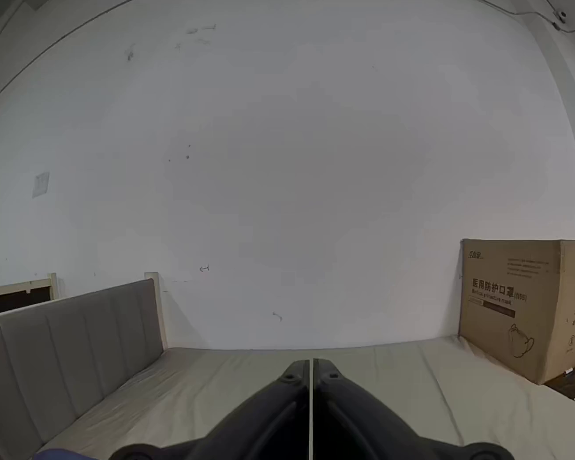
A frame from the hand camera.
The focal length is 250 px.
How long would a straight line from point (173, 292) to point (318, 275) be?
[1] 255 millimetres [2] 709 millimetres [3] 359 millimetres [4] 504 millimetres
2
Depth to point (249, 342), please.
[1] 511 millimetres [2] 1085 millimetres [3] 240 millimetres
2
Where along the depth axis is point (190, 117), counting from the camera?
[1] 181 millimetres [2] 338 millimetres [3] 1177 millimetres [4] 631 millimetres
3
I'd like to know the distance between point (475, 194) and point (242, 192).
[1] 1172 millimetres [2] 2302 millimetres [3] 597 millimetres [4] 304 millimetres
1
Checking: how far is point (173, 292) from my camera right now?
[1] 583 millimetres [2] 1126 millimetres
2
What's the distance to point (475, 194) from the camera position?
[1] 2297 millimetres [2] 1050 millimetres [3] 480 millimetres
2
